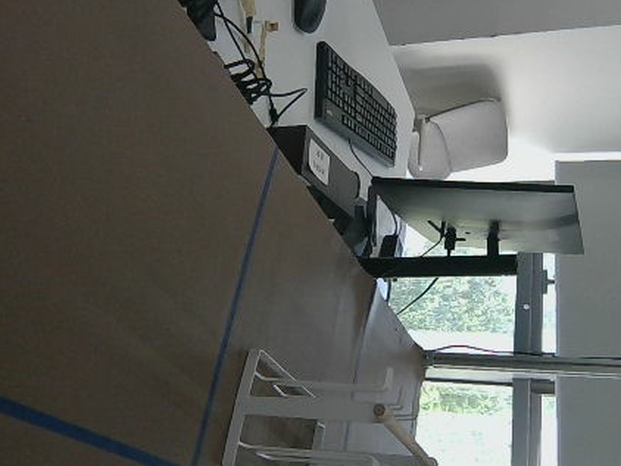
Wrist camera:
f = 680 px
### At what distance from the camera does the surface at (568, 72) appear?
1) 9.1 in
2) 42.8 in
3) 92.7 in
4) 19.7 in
3

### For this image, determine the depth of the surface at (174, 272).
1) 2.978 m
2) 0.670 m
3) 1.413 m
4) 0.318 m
2

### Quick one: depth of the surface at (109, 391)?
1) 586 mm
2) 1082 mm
1

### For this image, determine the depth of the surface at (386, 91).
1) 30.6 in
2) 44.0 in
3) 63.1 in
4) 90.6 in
3

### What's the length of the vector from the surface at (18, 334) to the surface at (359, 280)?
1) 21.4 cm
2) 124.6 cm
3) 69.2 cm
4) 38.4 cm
3

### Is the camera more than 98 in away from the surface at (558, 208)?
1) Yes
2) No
2

